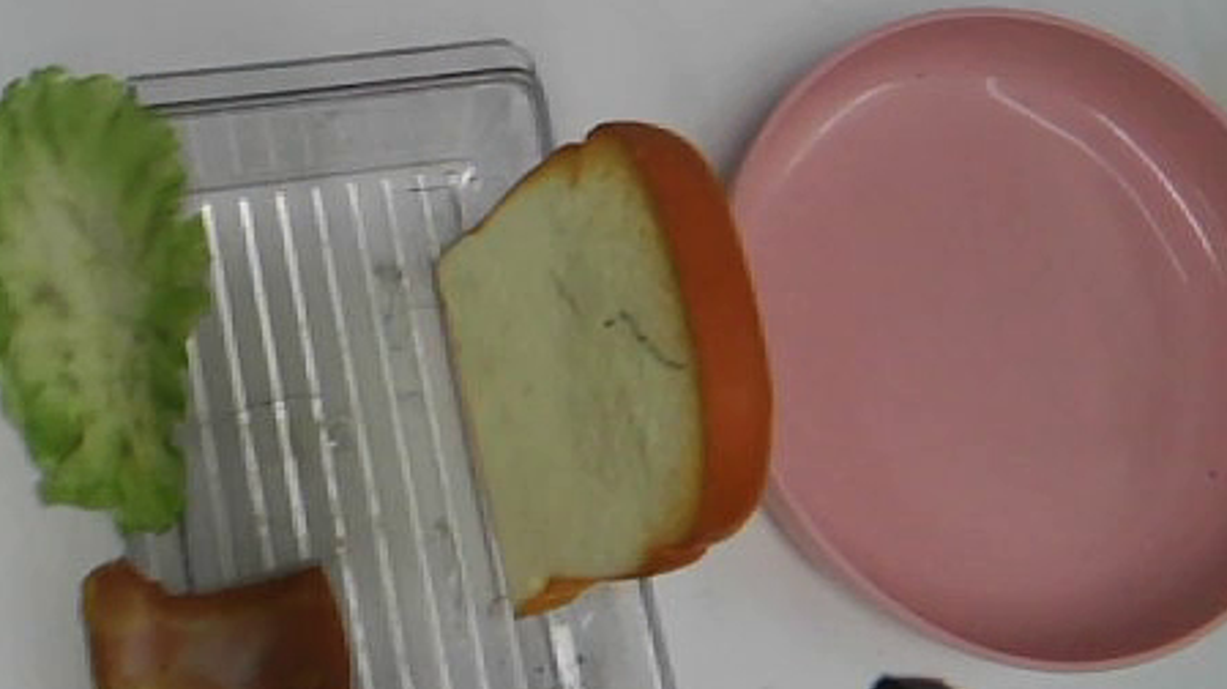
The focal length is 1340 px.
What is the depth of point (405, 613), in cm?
38.9
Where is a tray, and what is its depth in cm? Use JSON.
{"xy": [342, 168], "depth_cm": 41.3}
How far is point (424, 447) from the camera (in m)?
0.40
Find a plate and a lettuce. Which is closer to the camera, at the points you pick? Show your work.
Plate: at (1023, 244), depth ≈ 45.0 cm
Lettuce: at (75, 258), depth ≈ 32.6 cm
Compare the depths: 32.6 < 45.0
Answer: lettuce
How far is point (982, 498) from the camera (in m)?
0.43
